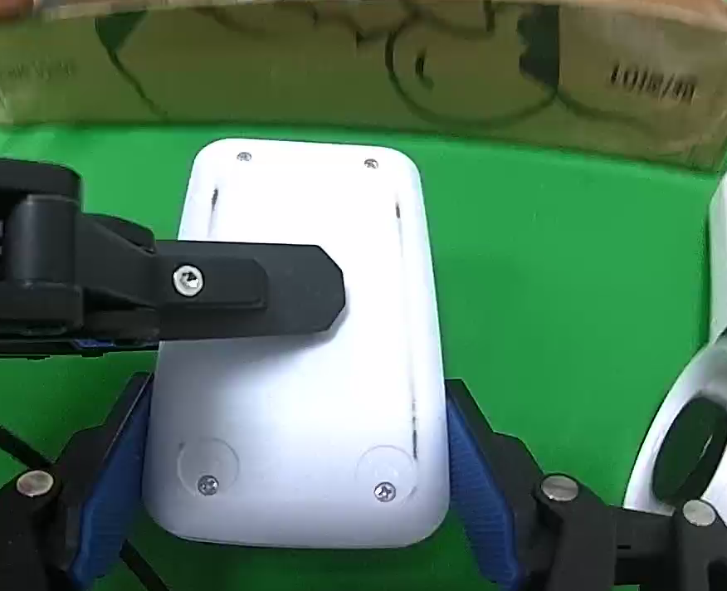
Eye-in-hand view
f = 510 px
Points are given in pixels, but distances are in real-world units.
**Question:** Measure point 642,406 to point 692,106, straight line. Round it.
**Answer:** They're about 0.13 meters apart.

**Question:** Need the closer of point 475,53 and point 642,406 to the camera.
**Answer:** It looks like point 642,406 is nearer.

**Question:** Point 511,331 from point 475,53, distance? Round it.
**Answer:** The distance is about 0.10 meters.

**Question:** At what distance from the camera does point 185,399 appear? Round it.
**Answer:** 0.11 meters or so.

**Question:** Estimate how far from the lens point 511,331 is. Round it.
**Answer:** Maybe 0.16 meters.

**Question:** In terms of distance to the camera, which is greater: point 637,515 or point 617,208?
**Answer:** My answer is point 617,208.

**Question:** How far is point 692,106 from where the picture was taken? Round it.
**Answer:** 0.18 meters, roughly.

